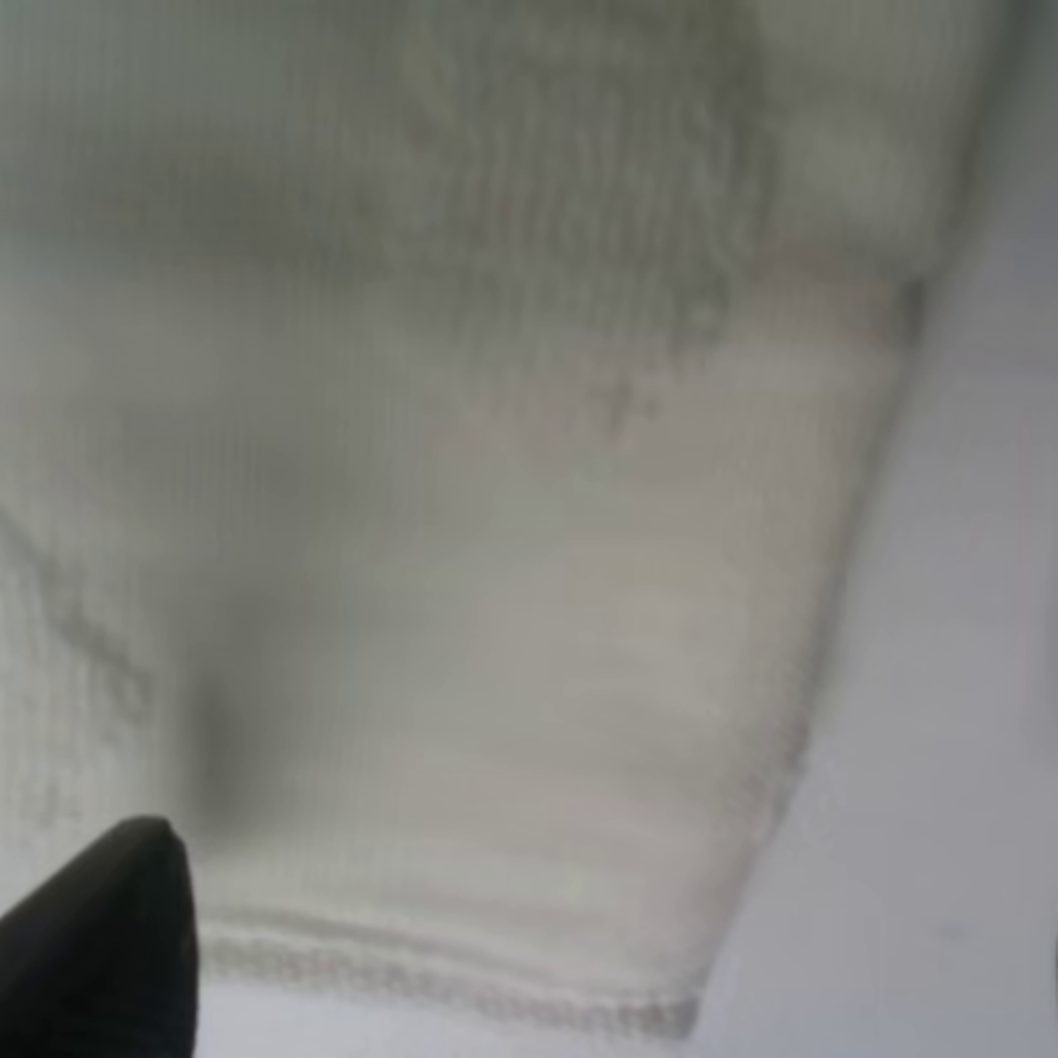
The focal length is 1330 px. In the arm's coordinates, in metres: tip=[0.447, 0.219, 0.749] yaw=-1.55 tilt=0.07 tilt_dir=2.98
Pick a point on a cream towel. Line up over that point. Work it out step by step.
Cream towel: at (413, 549)
Going straight down, the gripper lands at: (611, 793)
Gap right in the picture ≈ -0.017 m
Gap up in the picture ≈ 0.028 m
Picture right, in the arm's axes = (cos(yaw), sin(yaw)) = (cos(-1.55), sin(-1.55)) = (0.021, -1.000)
Picture up, in the arm's axes = (-sin(yaw), cos(yaw)) = (1.000, 0.021)
Move = gap right × picture right + gap up × picture up = -0.017 × (0.021, -1.000) + 0.028 × (1.000, 0.021) = (0.028, 0.018) m
New position = tip + move = (0.447, 0.219) + (0.028, 0.018) = (0.475, 0.237) m
Distance to move = √(0.028² + 0.018²) = 0.033 m
Lined up already (within 0.02 m)? 0.033 ≥ 0.02, so no
